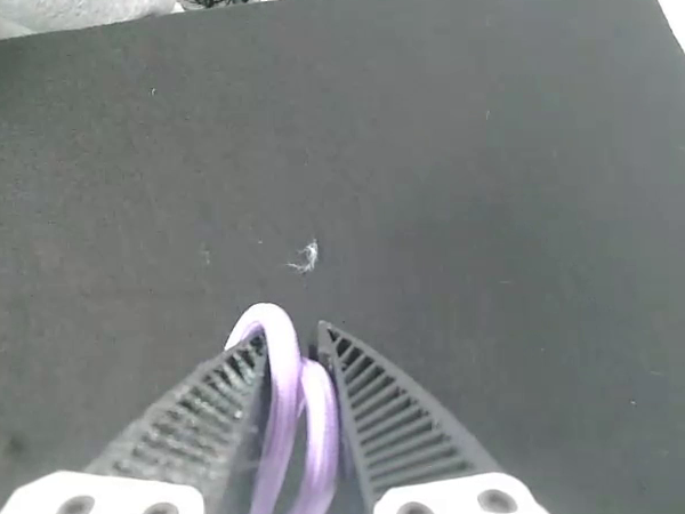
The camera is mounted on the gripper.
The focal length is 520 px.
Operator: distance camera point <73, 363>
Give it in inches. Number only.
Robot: 10.4
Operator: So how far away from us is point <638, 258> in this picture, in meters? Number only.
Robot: 0.293
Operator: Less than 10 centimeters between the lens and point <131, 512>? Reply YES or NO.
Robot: YES.
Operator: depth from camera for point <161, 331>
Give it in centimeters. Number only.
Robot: 26.9
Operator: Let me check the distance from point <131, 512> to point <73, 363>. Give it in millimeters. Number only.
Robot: 220
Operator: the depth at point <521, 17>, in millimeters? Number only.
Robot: 323
